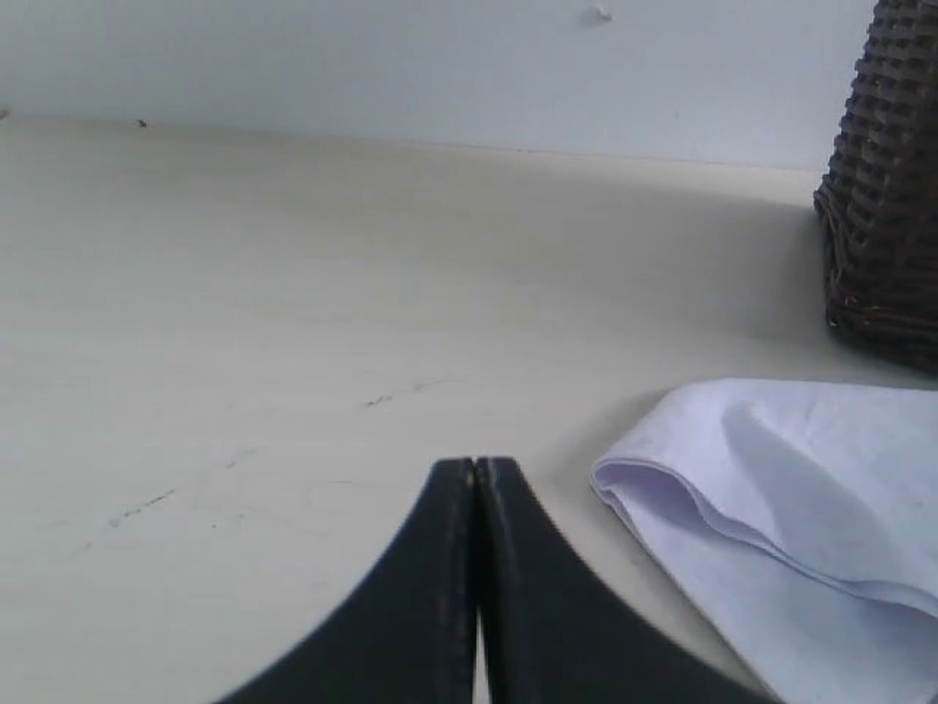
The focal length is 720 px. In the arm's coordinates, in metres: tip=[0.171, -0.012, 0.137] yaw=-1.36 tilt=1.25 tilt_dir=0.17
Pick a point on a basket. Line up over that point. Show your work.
Basket: at (887, 189)
Spot straight below the gripper: below the image
Offset right in the image ≈ 0.249 m
Offset up in the image ≈ 0.295 m
Image right, in the arm's axes = (cos(yaw), sin(yaw)) = (cos(-1.36), sin(-1.36)) = (0.209, -0.978)
Image up, in the arm's axes = (-sin(yaw), cos(yaw)) = (0.978, 0.209)
Move = offset right * image right + offset up * image up = 0.249 * (0.209, -0.978) + 0.295 * (0.978, 0.209) = (0.341, -0.182) m
New position = tip + move = (0.171, -0.012) + (0.341, -0.182) = (0.512, -0.194) m
Distance to move = sqrt(0.341^2 + (-0.182)^2) = 0.387 m
Lined up before the move (within 0.02 m)? 0.387 >= 0.02, so no
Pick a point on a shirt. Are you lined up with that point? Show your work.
Shirt: at (792, 497)
Spot straight below the gripper: below the image
Offset right in the image ≈ 0.169 m
Offset up in the image ≈ 0.137 m
Image right, in the arm's axes = (cos(yaw), sin(yaw)) = (cos(-1.36), sin(-1.36)) = (0.209, -0.978)
Image up, in the arm's axes = (-sin(yaw), cos(yaw)) = (0.978, 0.209)
Move = offset right * image right + offset up * image up = 0.169 * (0.209, -0.978) + 0.137 * (0.978, 0.209) = (0.169, -0.137) m
New position = tip + move = (0.171, -0.012) + (0.169, -0.137) = (0.340, -0.149) m
Distance to move = sqrt(0.169^2 + (-0.137)^2) = 0.218 m
Lined up (within 0.02 m)? 0.218 >= 0.02, so no
